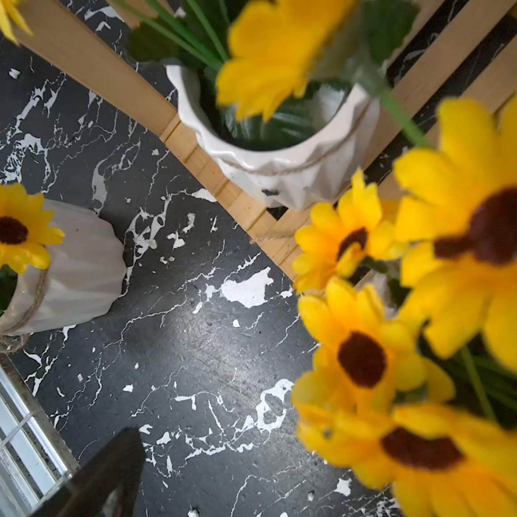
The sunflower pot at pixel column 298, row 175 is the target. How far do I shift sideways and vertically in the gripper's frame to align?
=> 0.4 in right; 2.6 in up.
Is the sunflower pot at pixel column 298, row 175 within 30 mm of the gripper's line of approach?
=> No.
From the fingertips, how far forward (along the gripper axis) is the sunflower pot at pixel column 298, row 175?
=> 2.6 in.
